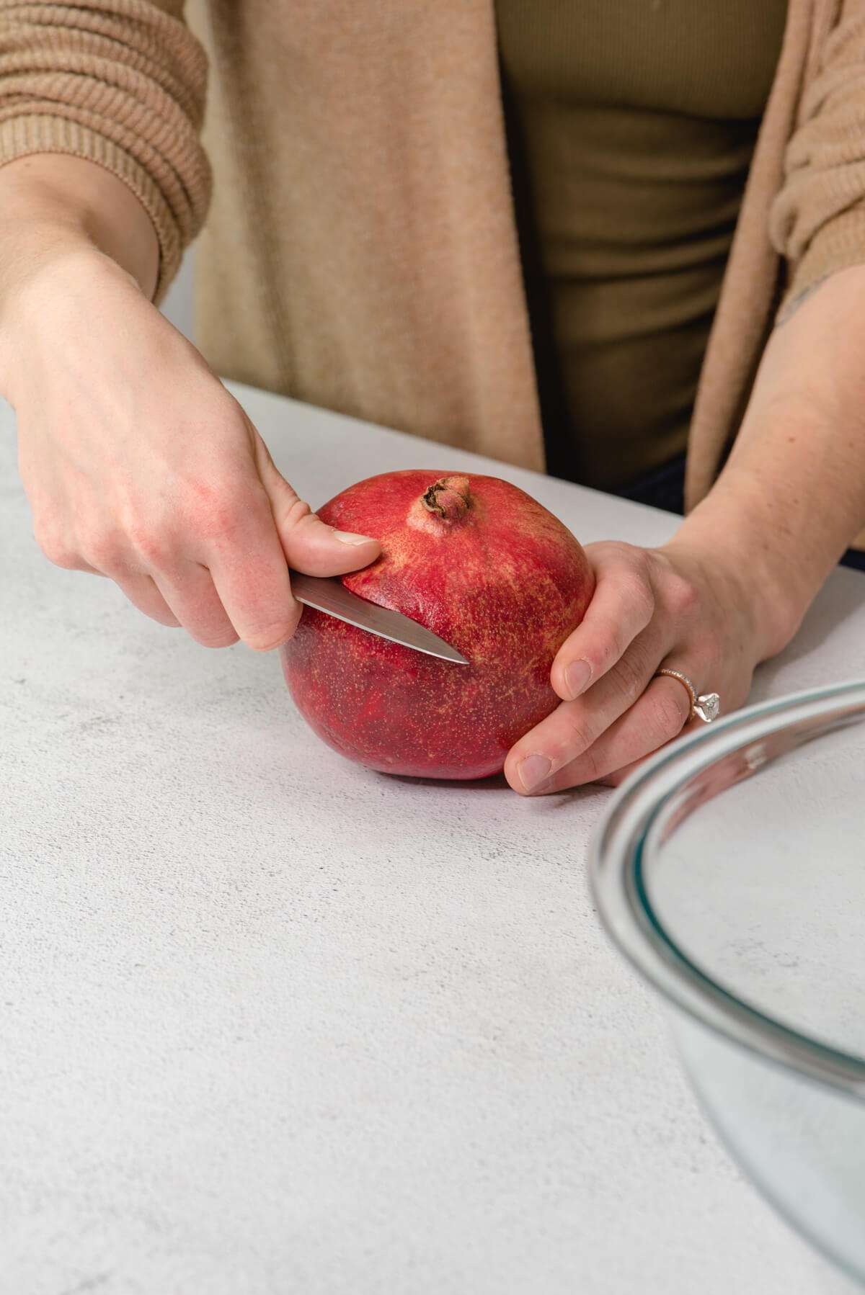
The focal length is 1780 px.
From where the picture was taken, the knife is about 55.9cm away.
